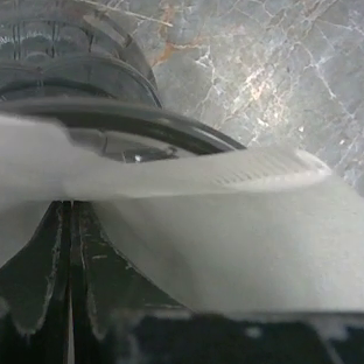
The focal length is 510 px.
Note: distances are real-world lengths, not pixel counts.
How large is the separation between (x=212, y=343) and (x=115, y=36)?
218mm

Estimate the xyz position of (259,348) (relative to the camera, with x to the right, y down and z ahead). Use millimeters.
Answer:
(5, 10, 34)

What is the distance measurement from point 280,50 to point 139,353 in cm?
24.9

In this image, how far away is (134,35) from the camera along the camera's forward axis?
0.24 meters

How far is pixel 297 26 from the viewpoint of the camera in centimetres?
26.1

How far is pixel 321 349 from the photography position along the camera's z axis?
0.114ft

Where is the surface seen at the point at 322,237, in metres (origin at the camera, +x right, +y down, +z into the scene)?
(0.019, 0.008, 0.078)

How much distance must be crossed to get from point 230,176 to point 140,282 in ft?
0.08

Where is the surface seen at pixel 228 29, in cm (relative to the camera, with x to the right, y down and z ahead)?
(2.2, -7.5, 25.1)

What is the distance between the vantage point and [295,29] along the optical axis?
26.1 centimetres

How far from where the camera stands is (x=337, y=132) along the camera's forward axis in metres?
0.29

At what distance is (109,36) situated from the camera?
0.764ft

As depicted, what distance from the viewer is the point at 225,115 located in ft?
0.88

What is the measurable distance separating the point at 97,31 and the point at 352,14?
0.421ft

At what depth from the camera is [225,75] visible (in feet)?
0.85

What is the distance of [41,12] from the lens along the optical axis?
0.726ft
